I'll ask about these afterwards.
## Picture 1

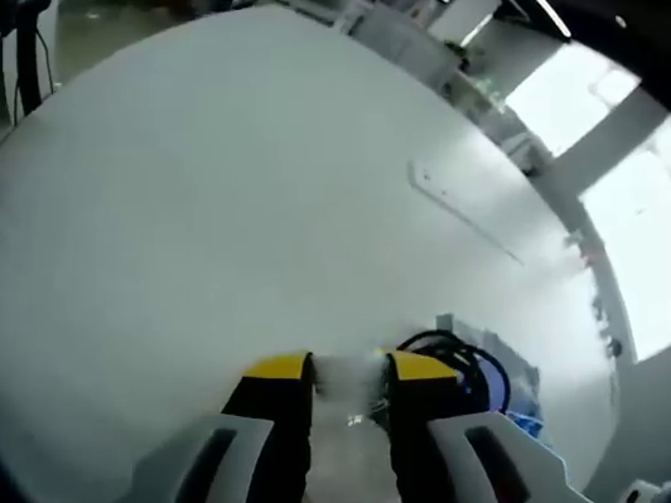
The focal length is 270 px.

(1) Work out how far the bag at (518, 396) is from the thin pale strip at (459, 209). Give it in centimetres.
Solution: 28.1 centimeters or so.
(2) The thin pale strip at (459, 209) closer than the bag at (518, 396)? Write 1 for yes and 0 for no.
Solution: 0
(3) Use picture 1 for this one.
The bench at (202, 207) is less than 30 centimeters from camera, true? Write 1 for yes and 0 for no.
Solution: 1
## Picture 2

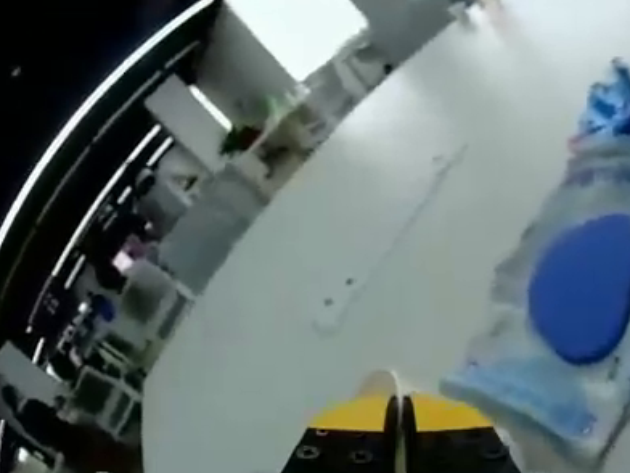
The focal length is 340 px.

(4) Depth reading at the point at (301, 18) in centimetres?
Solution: 324.1 centimeters from the camera.
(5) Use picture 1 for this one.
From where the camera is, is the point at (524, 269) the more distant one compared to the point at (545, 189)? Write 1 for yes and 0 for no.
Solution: 0
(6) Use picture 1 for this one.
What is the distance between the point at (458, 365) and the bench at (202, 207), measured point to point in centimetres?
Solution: About 22.8 centimeters apart.
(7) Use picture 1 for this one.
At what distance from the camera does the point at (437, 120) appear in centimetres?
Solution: 55.8 centimeters or so.
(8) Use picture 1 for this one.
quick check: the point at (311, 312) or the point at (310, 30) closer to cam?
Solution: The point at (311, 312), by the look of it.
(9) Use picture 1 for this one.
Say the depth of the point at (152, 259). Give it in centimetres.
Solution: Roughly 14.5 centimeters.
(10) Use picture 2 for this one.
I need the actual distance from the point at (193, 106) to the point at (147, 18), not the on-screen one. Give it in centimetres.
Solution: Somewhere around 200.8 centimeters.
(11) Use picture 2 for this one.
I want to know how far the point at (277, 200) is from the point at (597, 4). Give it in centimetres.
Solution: Estimated: 92.4 centimeters.
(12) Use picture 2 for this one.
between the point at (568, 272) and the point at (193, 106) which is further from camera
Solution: The point at (193, 106), it's more distant.
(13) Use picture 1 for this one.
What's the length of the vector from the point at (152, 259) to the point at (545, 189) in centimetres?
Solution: It comes to 326.8 centimeters.
